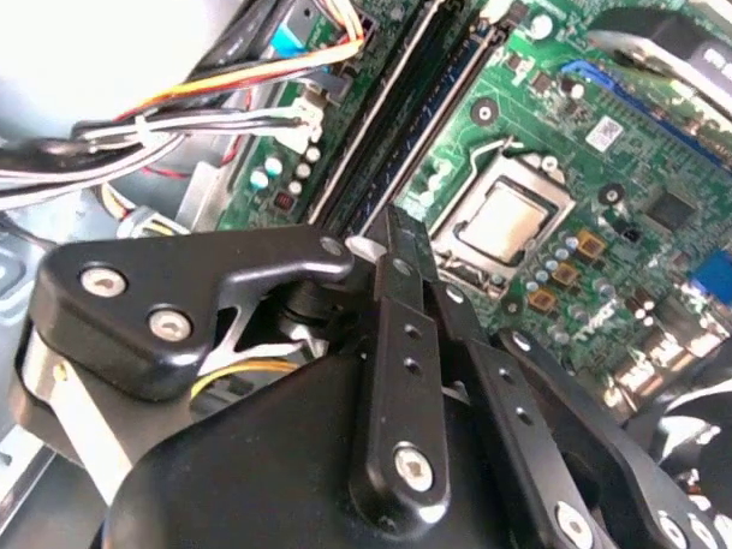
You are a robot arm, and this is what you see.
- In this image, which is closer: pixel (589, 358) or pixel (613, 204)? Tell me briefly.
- Of pixel (613, 204) and pixel (589, 358), the one nearer the lens is pixel (613, 204).
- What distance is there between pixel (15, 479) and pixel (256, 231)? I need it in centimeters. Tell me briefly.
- Measured in 3D, the distance from pixel (15, 479) to pixel (256, 231) is 14cm.
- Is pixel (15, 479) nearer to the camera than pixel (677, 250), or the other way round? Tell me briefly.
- Depth-wise, of pixel (677, 250) and pixel (15, 479), the nearer is pixel (15, 479).
